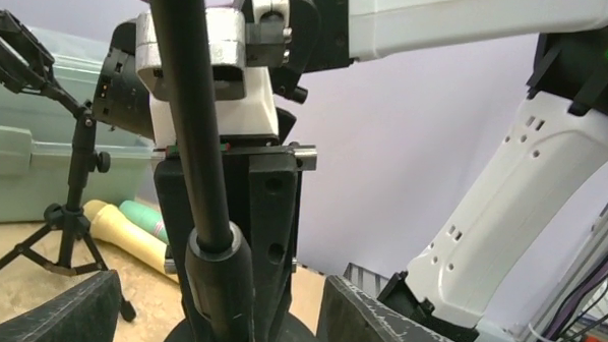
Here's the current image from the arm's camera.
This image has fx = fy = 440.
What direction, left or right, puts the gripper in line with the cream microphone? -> Left.
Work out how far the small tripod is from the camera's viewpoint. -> 34.6 cm.
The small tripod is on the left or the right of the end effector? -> Left.
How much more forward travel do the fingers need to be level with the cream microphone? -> 27.8 cm.
